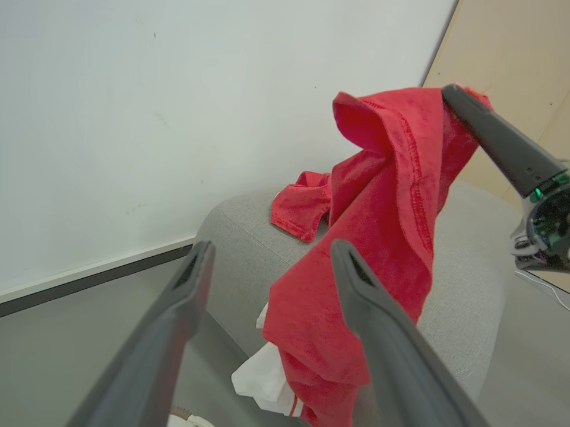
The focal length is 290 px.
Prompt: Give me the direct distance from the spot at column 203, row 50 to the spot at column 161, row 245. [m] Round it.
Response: Estimated: 0.53 metres.

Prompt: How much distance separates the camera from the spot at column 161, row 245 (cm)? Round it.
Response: 83 centimetres.

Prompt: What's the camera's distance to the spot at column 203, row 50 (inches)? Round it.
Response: 26 inches.

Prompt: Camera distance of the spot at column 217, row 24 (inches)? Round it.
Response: I'd say 26 inches.

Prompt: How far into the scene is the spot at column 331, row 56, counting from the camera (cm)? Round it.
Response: Depth: 97 centimetres.

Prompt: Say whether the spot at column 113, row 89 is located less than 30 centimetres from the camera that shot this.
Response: No

